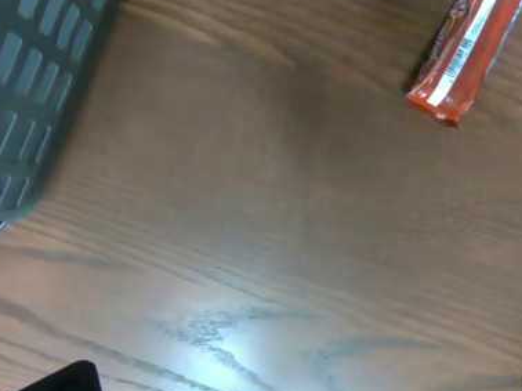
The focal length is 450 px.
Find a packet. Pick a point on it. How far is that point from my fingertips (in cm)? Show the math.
Where the fingertips would meet: at (307, 386), depth ≈ 9.5 cm
Packet: at (489, 4), depth ≈ 32.3 cm
Ahead = object depth − fingertip depth = 32.3 − 9.5 = 22.8 cm
Right of the fingertips ≈ 13.0 cm
Down from the fingertips ≈ -19.6 cm
Total distance = √(ahead² + right² + down²) = √(22.8² + 13.0² + (-19.6)²) = 32.8 cm
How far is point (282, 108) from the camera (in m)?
0.348
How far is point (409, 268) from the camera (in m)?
0.357
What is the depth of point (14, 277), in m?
0.339
